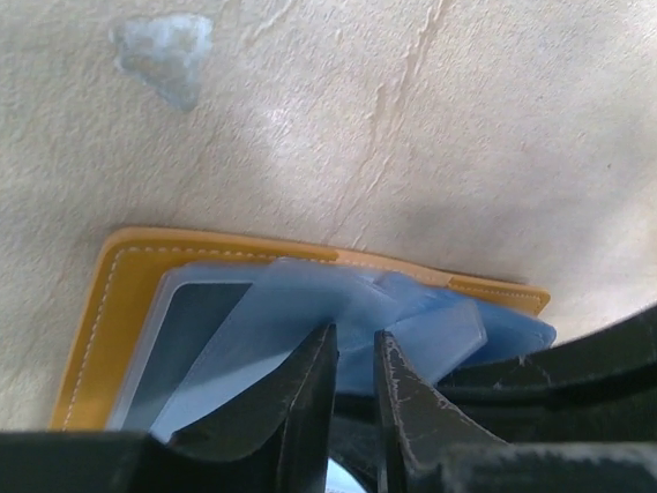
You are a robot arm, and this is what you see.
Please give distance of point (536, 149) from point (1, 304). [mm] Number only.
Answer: 142
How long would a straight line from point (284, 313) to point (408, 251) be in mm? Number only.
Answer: 42
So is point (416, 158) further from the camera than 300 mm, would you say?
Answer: No
